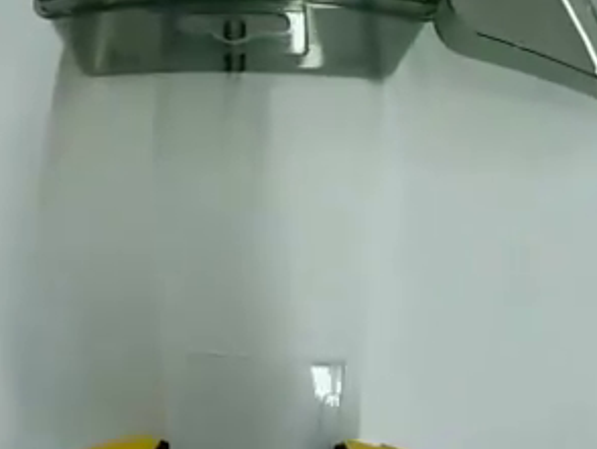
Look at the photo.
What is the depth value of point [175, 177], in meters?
0.131
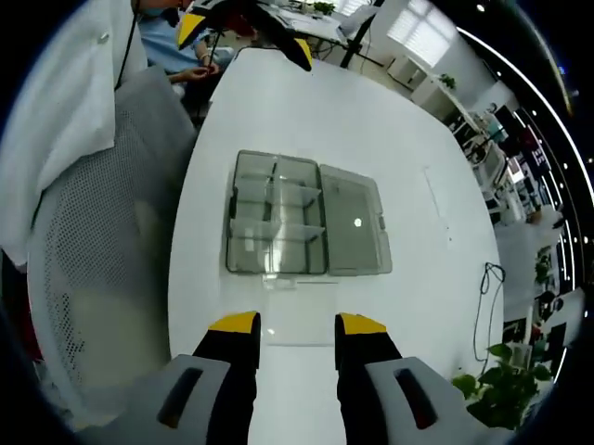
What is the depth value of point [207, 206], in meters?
0.252
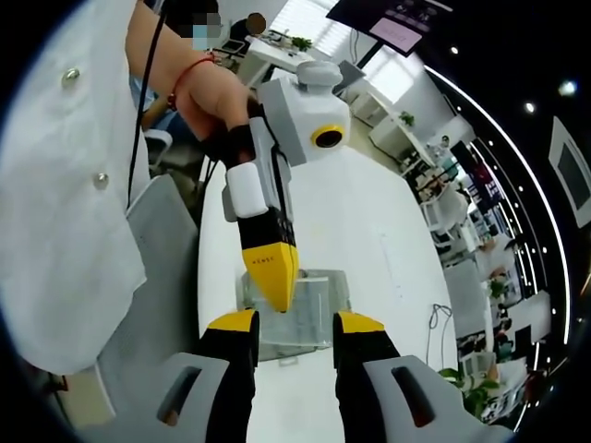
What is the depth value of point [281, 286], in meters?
0.115
